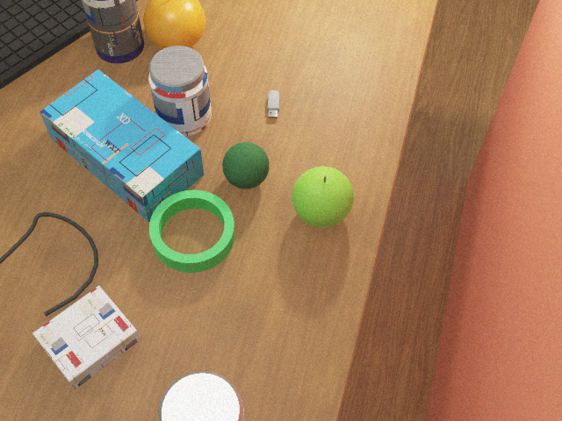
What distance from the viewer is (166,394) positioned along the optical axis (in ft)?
2.472

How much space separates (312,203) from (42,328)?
1.055ft

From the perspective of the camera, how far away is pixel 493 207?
1.214m

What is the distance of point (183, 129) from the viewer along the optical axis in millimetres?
945

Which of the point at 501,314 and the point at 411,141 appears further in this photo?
the point at 411,141

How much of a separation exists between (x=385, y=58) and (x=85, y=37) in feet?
1.379

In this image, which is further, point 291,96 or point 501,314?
point 291,96

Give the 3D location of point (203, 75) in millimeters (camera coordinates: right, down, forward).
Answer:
(-93, -162, 901)

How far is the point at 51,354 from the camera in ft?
2.566

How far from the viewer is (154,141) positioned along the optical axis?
2.920 feet

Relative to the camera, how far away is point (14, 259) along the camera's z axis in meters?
0.870

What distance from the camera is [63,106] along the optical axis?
91.6 centimetres

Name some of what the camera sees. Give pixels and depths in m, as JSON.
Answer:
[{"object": "box", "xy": [123, 143], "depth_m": 0.888}]

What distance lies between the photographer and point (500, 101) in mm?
1449

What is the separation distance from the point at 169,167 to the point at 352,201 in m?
0.215

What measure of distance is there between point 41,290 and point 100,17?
1.166 ft

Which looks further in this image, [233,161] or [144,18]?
[144,18]

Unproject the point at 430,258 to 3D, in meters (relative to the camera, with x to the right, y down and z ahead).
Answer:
(0.318, 0.102, 1.596)
